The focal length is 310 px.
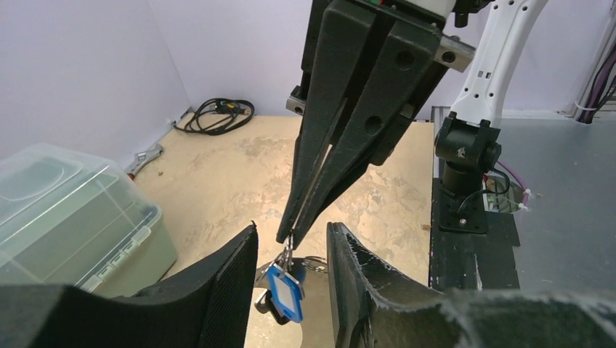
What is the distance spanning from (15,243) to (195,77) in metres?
0.719

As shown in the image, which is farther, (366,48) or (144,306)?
(366,48)

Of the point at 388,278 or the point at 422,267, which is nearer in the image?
the point at 388,278

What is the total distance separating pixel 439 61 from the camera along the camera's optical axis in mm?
146

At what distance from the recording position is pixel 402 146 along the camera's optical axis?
0.684 metres

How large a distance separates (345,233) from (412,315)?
0.303 ft

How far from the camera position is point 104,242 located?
1.293 feet

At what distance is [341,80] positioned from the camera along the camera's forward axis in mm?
144

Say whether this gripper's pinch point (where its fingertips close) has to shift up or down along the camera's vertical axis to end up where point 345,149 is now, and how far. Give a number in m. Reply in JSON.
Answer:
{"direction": "up", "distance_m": 0.038}

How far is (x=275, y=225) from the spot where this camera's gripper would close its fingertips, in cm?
41.8

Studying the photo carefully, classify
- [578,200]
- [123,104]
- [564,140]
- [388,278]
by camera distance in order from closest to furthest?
[388,278]
[578,200]
[564,140]
[123,104]

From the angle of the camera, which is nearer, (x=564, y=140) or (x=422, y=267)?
(x=422, y=267)

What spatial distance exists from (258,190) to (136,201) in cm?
24.5

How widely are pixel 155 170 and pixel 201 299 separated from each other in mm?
759

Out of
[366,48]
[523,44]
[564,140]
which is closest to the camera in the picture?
[366,48]

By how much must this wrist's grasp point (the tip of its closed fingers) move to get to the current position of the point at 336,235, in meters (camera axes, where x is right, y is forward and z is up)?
(0.018, -0.015, -0.001)

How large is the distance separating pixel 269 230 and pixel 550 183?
1.633 feet

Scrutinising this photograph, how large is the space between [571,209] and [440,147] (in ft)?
0.778

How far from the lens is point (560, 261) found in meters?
0.427

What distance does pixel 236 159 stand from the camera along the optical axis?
28.68 inches

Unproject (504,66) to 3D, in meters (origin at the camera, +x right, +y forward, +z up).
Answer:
(0.259, 0.418, 0.149)

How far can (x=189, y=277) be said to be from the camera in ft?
0.283

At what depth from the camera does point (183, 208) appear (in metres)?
0.625

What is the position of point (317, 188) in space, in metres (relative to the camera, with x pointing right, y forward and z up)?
(0.003, 0.160, -0.006)

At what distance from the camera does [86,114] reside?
0.684 metres

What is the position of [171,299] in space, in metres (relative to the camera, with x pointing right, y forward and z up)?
(-0.029, 0.064, -0.025)

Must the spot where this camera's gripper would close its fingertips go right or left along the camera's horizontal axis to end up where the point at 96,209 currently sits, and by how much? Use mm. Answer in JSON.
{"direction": "left", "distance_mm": 258}
